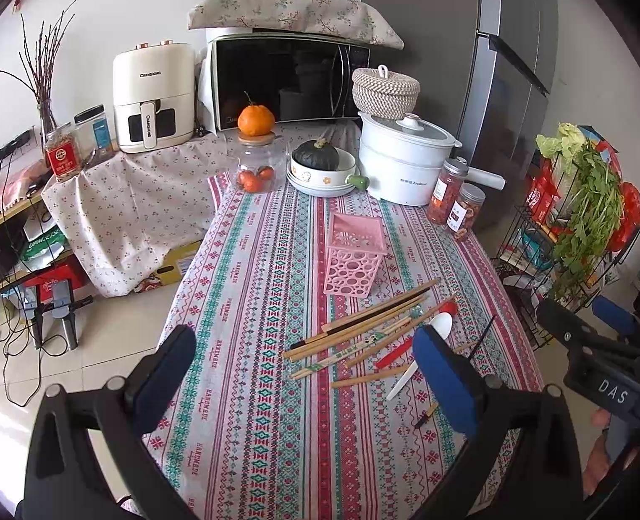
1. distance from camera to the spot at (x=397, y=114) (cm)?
51.3 centimetres
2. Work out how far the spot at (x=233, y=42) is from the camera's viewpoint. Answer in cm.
39.9 centimetres
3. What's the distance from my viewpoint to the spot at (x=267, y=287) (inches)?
15.1 inches
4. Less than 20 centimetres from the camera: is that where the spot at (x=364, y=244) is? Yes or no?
no
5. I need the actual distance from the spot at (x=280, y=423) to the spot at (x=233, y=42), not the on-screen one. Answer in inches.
27.6 inches
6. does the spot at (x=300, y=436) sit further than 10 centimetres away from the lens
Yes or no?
yes
